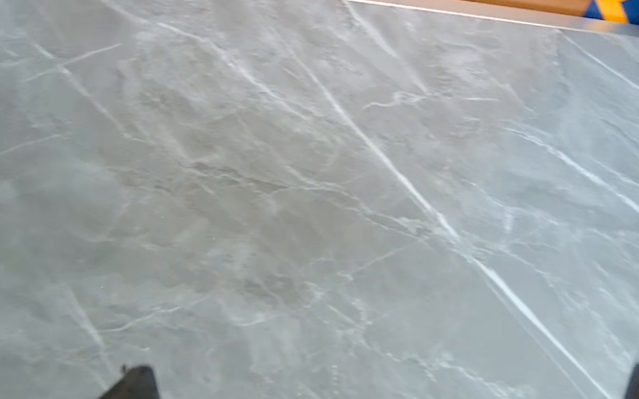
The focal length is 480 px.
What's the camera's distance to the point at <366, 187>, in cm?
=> ~33.8 cm
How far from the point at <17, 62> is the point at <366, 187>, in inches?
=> ~10.5 in
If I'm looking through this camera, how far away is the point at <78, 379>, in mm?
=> ~285 mm
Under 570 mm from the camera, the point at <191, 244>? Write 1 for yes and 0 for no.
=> 1
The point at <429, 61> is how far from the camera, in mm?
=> ~393 mm
